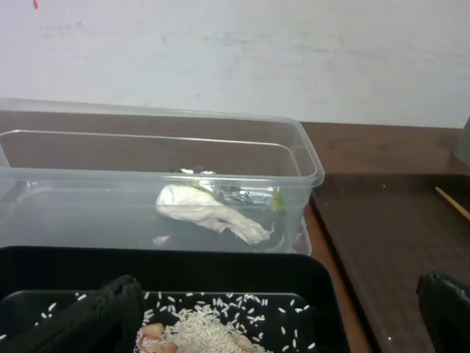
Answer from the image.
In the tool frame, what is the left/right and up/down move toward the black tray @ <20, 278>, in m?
0.203 to the left; 0.108 down

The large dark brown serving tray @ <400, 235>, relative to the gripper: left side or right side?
right

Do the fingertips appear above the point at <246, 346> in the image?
yes

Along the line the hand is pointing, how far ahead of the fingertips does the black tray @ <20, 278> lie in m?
0.115

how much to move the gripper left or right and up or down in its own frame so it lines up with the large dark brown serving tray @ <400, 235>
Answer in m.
0.145 to the right; 0.156 down

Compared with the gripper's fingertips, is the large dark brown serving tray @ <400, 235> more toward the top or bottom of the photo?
top

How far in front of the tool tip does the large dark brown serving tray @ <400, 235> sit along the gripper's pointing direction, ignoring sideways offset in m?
0.237

